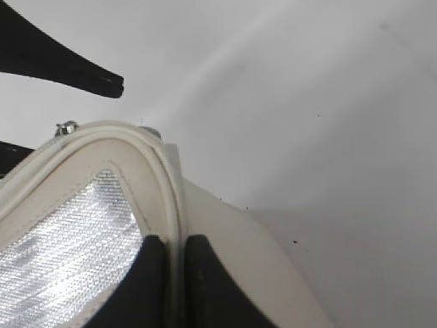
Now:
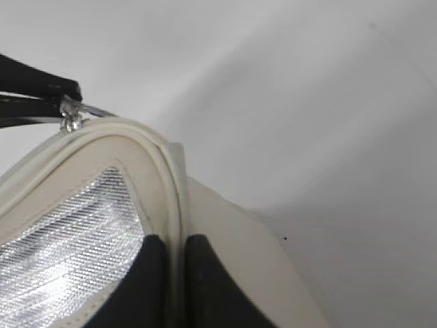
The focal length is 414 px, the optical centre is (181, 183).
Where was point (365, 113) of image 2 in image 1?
[377, 115]
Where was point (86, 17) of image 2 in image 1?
[93, 16]
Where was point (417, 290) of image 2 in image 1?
[429, 295]
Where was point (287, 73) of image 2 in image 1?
[297, 74]
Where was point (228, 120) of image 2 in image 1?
[236, 121]
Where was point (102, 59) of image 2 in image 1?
[108, 59]
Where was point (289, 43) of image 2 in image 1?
[299, 44]
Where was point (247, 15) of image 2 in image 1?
[256, 15]
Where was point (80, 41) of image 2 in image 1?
[87, 40]
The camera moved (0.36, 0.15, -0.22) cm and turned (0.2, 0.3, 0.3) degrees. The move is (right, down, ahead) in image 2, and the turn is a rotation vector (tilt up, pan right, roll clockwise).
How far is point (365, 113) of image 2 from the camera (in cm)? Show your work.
Same point in image 1: (377, 115)
Lens distortion: small
Corrected for the turn = (377, 115) rotated by (-0.2, -0.3, -0.3) degrees = (374, 116)
Parallax in x = 374 - 365 = 9 px, too small to triangulate
Depth ≈ 22.6 cm
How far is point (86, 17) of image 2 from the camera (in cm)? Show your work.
Same point in image 1: (93, 16)
Lens distortion: small
Corrected for the turn = (93, 16) rotated by (-0.2, -0.3, -0.3) degrees = (90, 18)
Parallax in x = 90 - 86 = 4 px, too small to triangulate
Depth ≈ 37.4 cm
